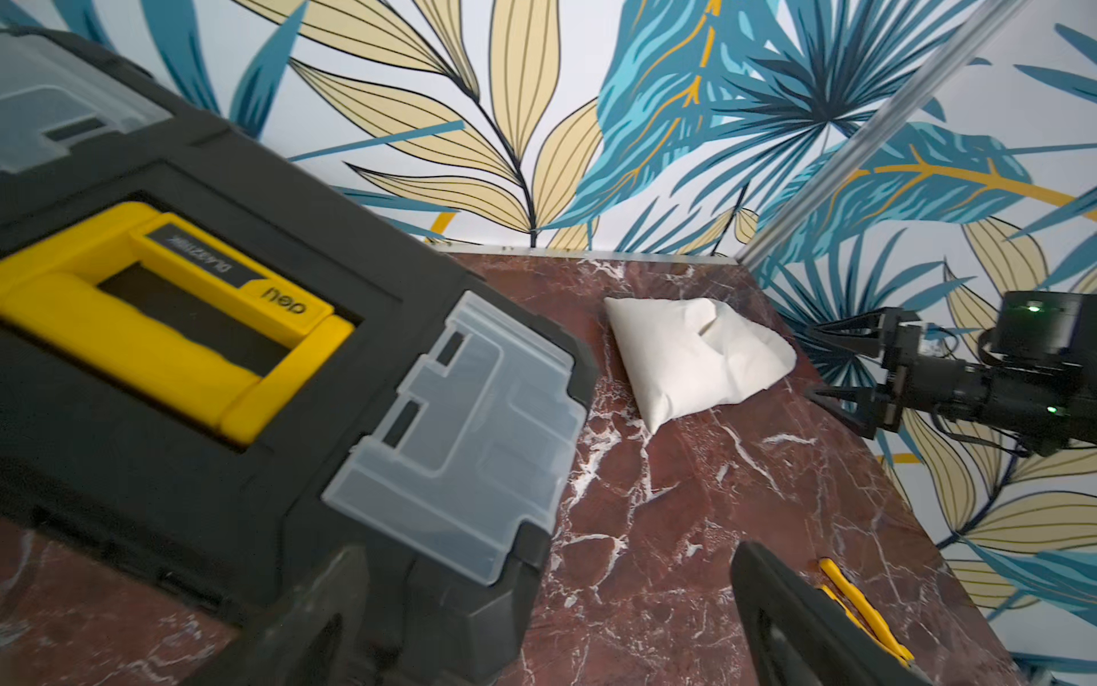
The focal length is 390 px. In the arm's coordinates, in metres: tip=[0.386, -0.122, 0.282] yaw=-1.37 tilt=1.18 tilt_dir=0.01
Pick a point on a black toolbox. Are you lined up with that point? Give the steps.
Black toolbox: pixel (219, 518)
Where the gripper would land, going straight down: (461, 602)
Error right in the picture ≈ -0.093 m
Error up in the picture ≈ 0.022 m
Picture right, in the arm's axes = (cos(yaw), sin(yaw)) = (cos(-1.37), sin(-1.37)) = (0.199, -0.980)
Picture up, in the arm's axes = (-sin(yaw), cos(yaw)) = (0.980, 0.199)
Move = error right · picture right + error up · picture up = -0.093 · (0.199, -0.980) + 0.022 · (0.980, 0.199) = (0.003, 0.096) m
Target = tip + move = (0.386, -0.122) + (0.003, 0.096) = (0.389, -0.026) m
Length of the move = √(0.003² + 0.096²) = 0.096 m
Lined up (within 0.02 m)? 0.096 ≥ 0.02, so no
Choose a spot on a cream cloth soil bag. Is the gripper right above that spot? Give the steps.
Cream cloth soil bag: pixel (703, 358)
Where the gripper would land, going straight down: (461, 602)
Error right in the picture ≈ 0.276 m
Error up in the picture ≈ 0.249 m
Picture right, in the arm's axes = (cos(yaw), sin(yaw)) = (cos(-1.37), sin(-1.37)) = (0.199, -0.980)
Picture up, in the arm's axes = (-sin(yaw), cos(yaw)) = (0.980, 0.199)
Move = error right · picture right + error up · picture up = 0.276 · (0.199, -0.980) + 0.249 · (0.980, 0.199) = (0.299, -0.221) m
Target = tip + move = (0.386, -0.122) + (0.299, -0.221) = (0.685, -0.343) m
Length of the move = √(0.299² + (-0.221)²) = 0.372 m
Lined up (within 0.02 m)? 0.372 ≥ 0.02, so no
